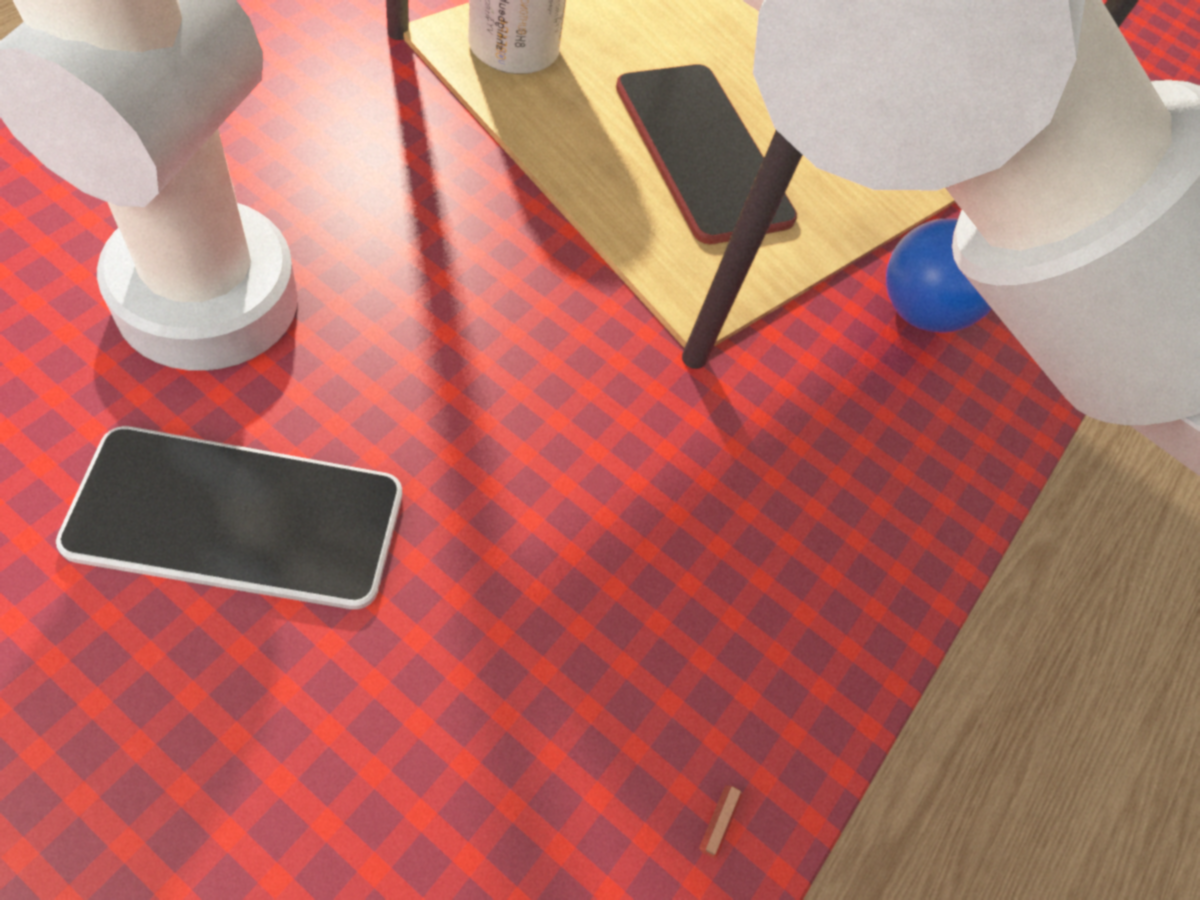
Operator: Estimate how far from the lens the phone at (x=698, y=147) is. Measure in millimetres. Tell me briefly.
Robot: 591 millimetres, roughly.
Operator: distance from camera to the ball at (x=932, y=281)? Measure in millimetres. Tell me briefly.
Robot: About 516 millimetres.
Operator: Could you tell me how far apart the phone at (x=698, y=147) and the ball at (x=932, y=281) really are? Measure in millimetres. Tell me briefly.
Robot: Roughly 177 millimetres.
